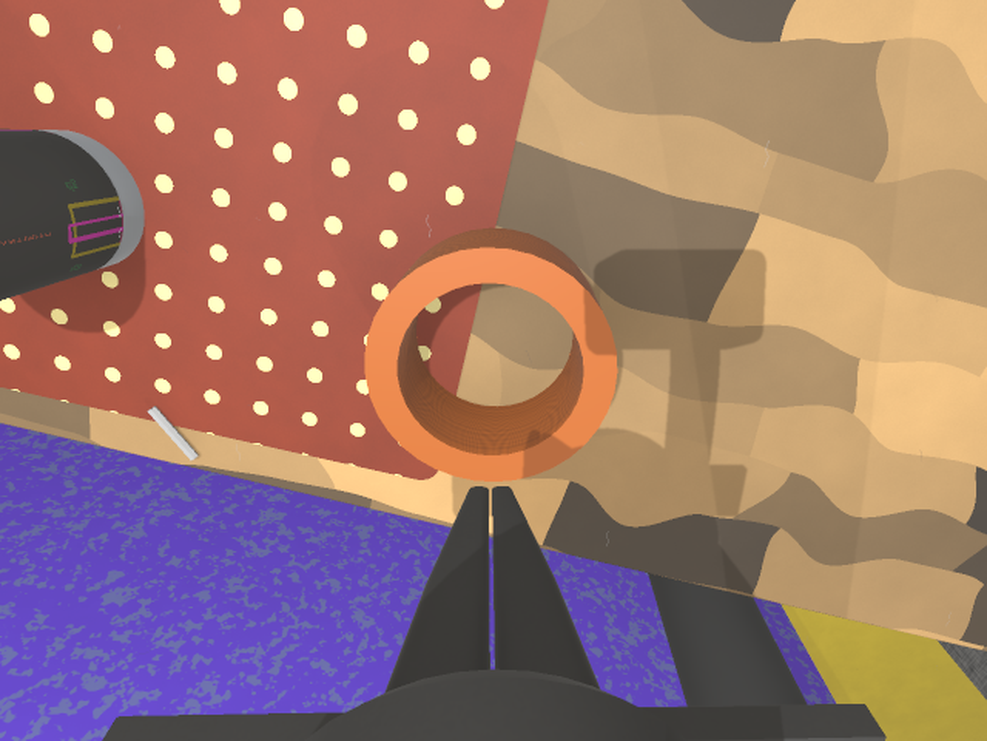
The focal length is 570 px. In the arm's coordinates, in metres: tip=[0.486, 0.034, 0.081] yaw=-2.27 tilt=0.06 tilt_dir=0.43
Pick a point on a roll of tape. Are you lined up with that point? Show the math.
Roll of tape: at (469, 425)
Where the gripper would land: (502, 336)
Gap right in the image ~ -0.014 m
Gap up in the image ~ -0.036 m
Image right, in the arm's axes = (cos(yaw), sin(yaw)) = (cos(-2.27), sin(-2.27)) = (-0.644, -0.765)
Image up, in the arm's axes = (-sin(yaw), cos(yaw)) = (0.765, -0.644)
Move = gap right * image right + gap up * image up = -0.014 * (-0.644, -0.765) + (-0.036) * (0.765, -0.644) = (-0.019, 0.034) m
Target = tip + move = (0.486, 0.034) + (-0.019, 0.034) = (0.467, 0.068) m
Distance to move = sqrt((-0.019)**2 + 0.034**2) = 0.039 m
Lined up (within 0.02 m)? 0.039 >= 0.02, so no
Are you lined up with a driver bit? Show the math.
Driver bit: at (173, 433)
Where the gripper would land: (502, 336)
Gap right in the image ~ -0.173 m
Gap up in the image ~ -0.054 m
Image right, in the arm's axes = (cos(yaw), sin(yaw)) = (cos(-2.27), sin(-2.27)) = (-0.644, -0.765)
Image up, in the arm's axes = (-sin(yaw), cos(yaw)) = (0.765, -0.644)
Move = gap right * image right + gap up * image up = -0.173 * (-0.644, -0.765) + (-0.054) * (0.765, -0.644) = (0.070, 0.167) m
Target = tip + move = (0.486, 0.034) + (0.070, 0.167) = (0.556, 0.201) m
Distance to move = sqrt(0.070**2 + 0.167**2) = 0.181 m
Lined up (within 0.02 m)? 0.181 >= 0.02, so no
